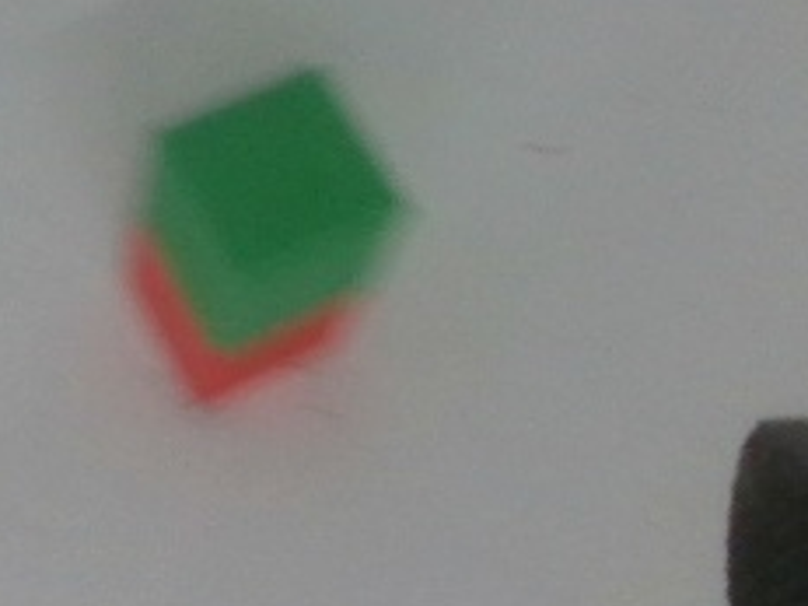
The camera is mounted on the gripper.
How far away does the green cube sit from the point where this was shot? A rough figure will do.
405 mm.
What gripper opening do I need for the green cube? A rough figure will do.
61 mm.
